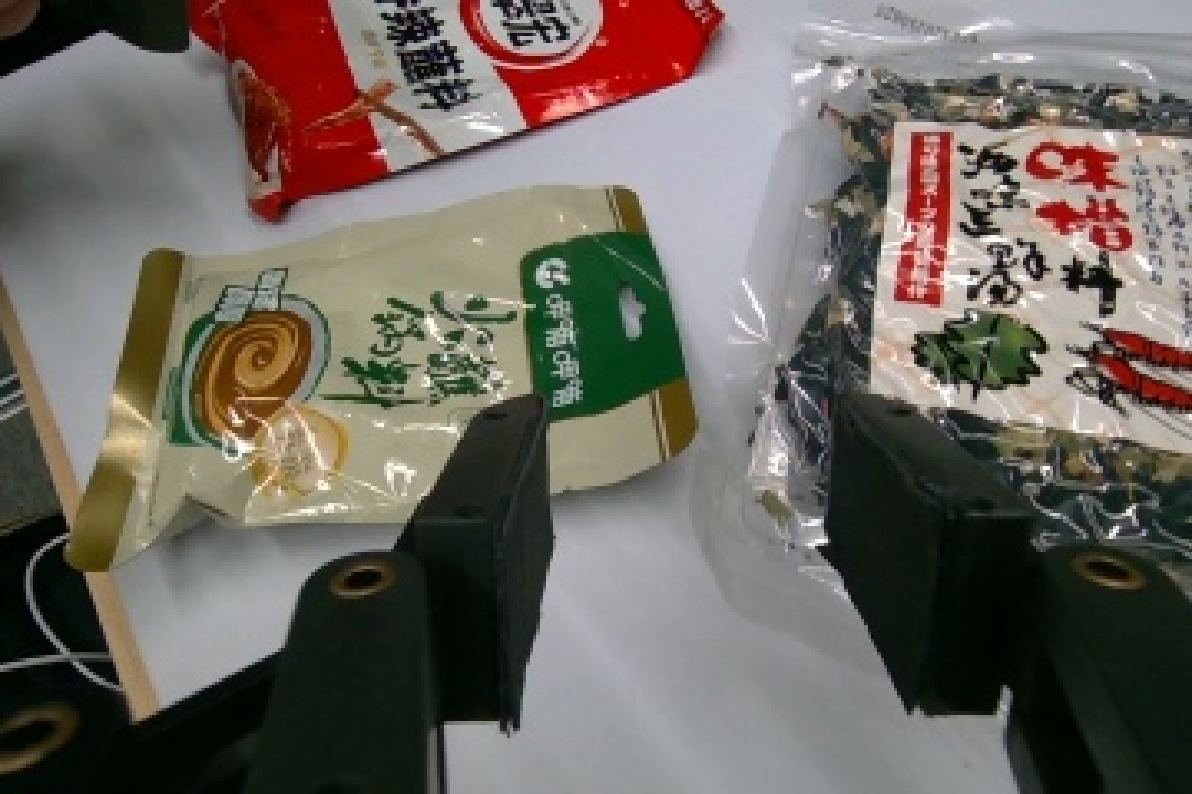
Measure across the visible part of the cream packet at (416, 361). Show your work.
True span ≈ 17.7 cm
Endpoints: (111, 413), (672, 319)
Span in pixels = √((672 - 111)² + (413 - 319)²) = 569 px
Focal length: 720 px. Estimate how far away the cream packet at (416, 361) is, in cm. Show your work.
Depth = focal length · true span / span in pixels = 720 · 17.7 / 569 = 22.4 cm
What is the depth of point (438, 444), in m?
0.22
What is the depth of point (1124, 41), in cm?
27.4
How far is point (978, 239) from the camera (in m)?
0.22
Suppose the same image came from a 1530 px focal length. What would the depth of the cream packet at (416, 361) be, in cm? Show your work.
Depth = focal length · true span / span in pixels = 1530 · 17.7 / 569 = 47.6 cm
